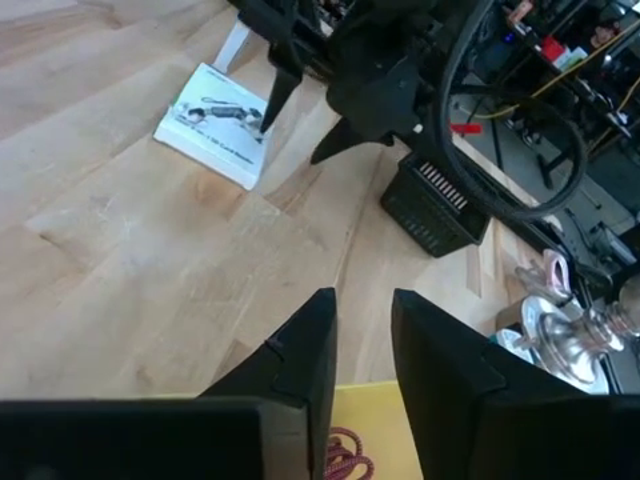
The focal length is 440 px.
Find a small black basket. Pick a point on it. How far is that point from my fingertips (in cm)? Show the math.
Where the fingertips would meet: at (374, 312), depth ≈ 10.9 cm
Small black basket: at (423, 202), depth ≈ 43.3 cm
Forward = object depth - fingertip depth = 43.3 - 10.9 = 32.4 cm
Right of the fingertips ≈ 8.1 cm
Down from the fingertips ≈ -5.5 cm
Total distance = √(forward² + right² + down²) = √(32.4² + 8.1² + (-5.5)²) = 33.8 cm
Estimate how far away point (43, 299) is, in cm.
21.7
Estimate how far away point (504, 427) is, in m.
0.056
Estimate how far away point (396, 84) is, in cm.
27.1
